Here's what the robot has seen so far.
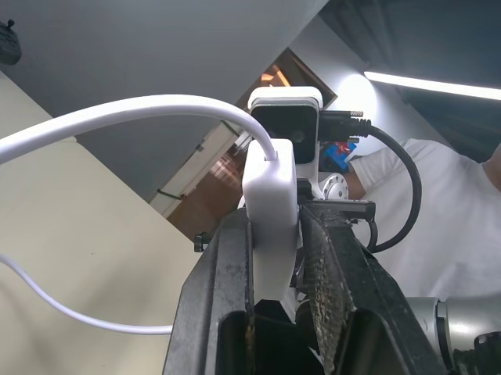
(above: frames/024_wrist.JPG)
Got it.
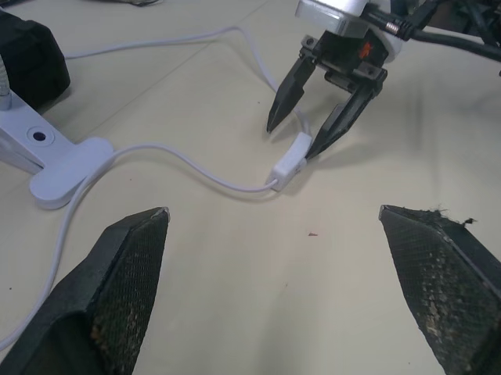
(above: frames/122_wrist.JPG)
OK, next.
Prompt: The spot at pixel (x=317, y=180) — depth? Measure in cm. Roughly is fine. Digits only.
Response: 26

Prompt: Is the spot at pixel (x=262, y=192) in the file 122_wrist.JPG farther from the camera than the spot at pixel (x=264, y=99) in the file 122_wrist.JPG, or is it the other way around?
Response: spot at pixel (x=264, y=99) in the file 122_wrist.JPG

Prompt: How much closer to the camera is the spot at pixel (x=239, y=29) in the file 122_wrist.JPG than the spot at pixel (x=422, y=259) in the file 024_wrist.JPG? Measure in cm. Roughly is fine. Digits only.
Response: 17

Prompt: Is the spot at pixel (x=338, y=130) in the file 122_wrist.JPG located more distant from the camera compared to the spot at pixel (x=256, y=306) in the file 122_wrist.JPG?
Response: yep

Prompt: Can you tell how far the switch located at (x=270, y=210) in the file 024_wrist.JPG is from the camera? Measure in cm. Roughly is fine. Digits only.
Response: 9

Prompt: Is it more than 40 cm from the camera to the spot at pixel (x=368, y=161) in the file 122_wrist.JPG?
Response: nope

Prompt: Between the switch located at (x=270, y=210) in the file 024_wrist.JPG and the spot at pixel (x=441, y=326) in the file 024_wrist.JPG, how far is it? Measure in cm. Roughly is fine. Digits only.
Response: 24

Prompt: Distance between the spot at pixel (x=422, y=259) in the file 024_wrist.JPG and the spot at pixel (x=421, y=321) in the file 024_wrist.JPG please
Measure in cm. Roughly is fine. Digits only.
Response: 41

